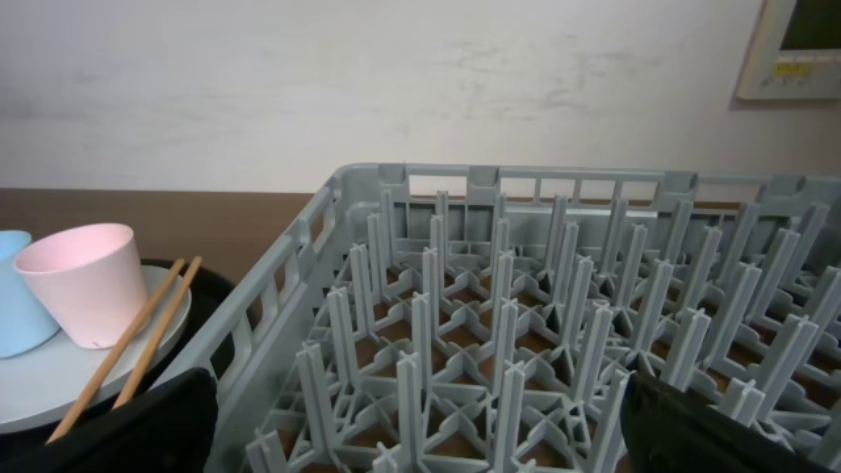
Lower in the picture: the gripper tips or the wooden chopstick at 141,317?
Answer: the gripper tips
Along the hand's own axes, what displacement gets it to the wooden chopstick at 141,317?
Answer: left: 223 mm / down: 130 mm / forward: 209 mm
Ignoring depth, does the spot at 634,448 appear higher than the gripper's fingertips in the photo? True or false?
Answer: false
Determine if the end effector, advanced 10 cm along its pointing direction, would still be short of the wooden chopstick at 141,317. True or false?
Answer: true
